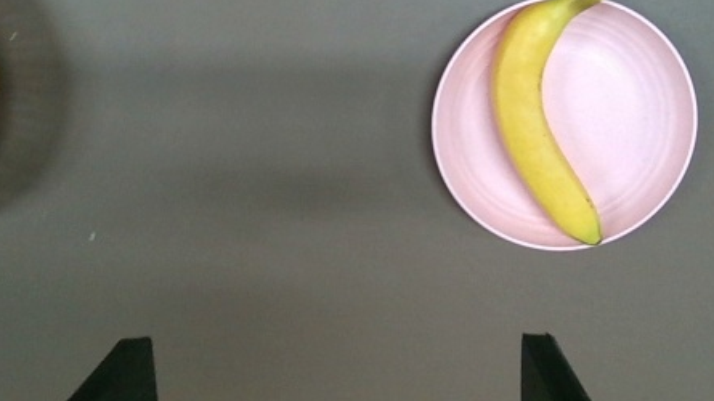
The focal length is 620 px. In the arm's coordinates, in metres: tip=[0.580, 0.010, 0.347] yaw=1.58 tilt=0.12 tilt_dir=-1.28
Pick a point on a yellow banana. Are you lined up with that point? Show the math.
Yellow banana: pixel (533, 29)
Going straight down, the gripper lands at: (410, 131)
Error right in the picture ≈ 0.093 m
Error up in the picture ≈ 0.080 m
Picture right, in the arm's axes = (cos(yaw), sin(yaw)) = (cos(1.58), sin(1.58)) = (-0.009, 1.000)
Picture up, in the arm's axes = (-sin(yaw), cos(yaw)) = (-1.000, -0.009)
Move = error right × picture right + error up × picture up = 0.093 × (-0.009, 1.000) + 0.080 × (-1.000, -0.009) = (-0.081, 0.092) m
Target = tip + move = (0.580, 0.010) + (-0.081, 0.092) = (0.499, 0.102) m
Length of the move = √((-0.081)² + 0.092²) = 0.123 m
Lined up (within 0.02 m)? 0.123 ≥ 0.02, so no
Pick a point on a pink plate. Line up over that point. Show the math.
Pink plate: pixel (620, 101)
Going straight down, the gripper lands at: (410, 131)
Error right in the picture ≈ 0.164 m
Error up in the picture ≈ 0.024 m
Picture right, in the arm's axes = (cos(yaw), sin(yaw)) = (cos(1.58), sin(1.58)) = (-0.009, 1.000)
Picture up, in the arm's axes = (-sin(yaw), cos(yaw)) = (-1.000, -0.009)
Move = error right × picture right + error up × picture up = 0.164 × (-0.009, 1.000) + 0.024 × (-1.000, -0.009) = (-0.025, 0.164) m
Target = tip + move = (0.580, 0.010) + (-0.025, 0.164) = (0.555, 0.174) m
Length of the move = √((-0.025)² + 0.164²) = 0.166 m
Already lined up (within 0.02 m)? 0.166 ≥ 0.02, so no
